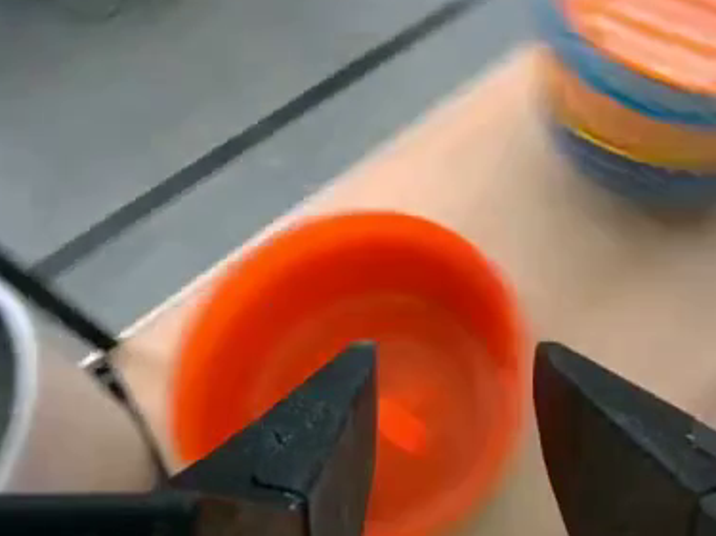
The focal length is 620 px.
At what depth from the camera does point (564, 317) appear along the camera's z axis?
0.868ft

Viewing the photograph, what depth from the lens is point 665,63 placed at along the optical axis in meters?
0.200

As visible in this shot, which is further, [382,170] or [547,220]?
[382,170]

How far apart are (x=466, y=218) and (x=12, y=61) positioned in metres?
2.422

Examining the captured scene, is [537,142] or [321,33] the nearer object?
[537,142]

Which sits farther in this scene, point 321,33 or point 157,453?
point 321,33

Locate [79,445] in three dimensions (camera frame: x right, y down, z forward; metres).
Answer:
(-0.094, 0.060, 0.217)

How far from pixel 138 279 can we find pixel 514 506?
4.797 ft

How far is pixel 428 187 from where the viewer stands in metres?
0.321

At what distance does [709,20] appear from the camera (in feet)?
0.680

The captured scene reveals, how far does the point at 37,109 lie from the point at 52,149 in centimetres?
23.7

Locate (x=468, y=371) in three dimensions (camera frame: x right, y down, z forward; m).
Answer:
(0.044, 0.040, 0.240)

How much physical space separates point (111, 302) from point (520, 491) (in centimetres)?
146.8

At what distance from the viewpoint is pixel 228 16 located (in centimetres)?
210.2

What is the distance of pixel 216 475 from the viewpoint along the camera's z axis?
63mm

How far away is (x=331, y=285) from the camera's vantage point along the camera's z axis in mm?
255

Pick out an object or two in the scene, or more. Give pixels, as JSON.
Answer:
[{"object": "red-orange bowl", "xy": [335, 344]}]

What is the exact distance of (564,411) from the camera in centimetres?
8.8
